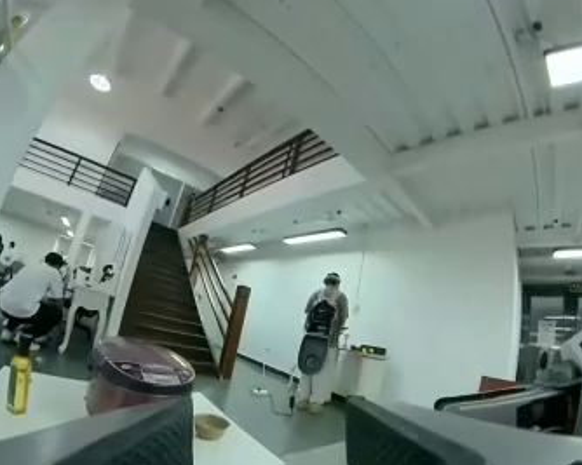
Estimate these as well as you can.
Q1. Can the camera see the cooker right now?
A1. Yep

